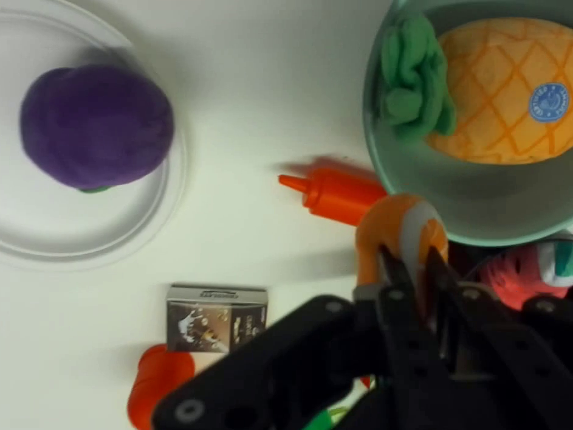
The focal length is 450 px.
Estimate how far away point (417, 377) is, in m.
0.088
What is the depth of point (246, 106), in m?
0.300
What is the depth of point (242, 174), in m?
0.318
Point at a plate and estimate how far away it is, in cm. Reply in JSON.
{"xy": [39, 225], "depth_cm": 31.3}
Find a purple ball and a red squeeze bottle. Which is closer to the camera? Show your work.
Purple ball: at (95, 122), depth ≈ 22.7 cm
Red squeeze bottle: at (341, 195), depth ≈ 30.2 cm
Comparison: 22.7 < 30.2
Closer to the camera: purple ball
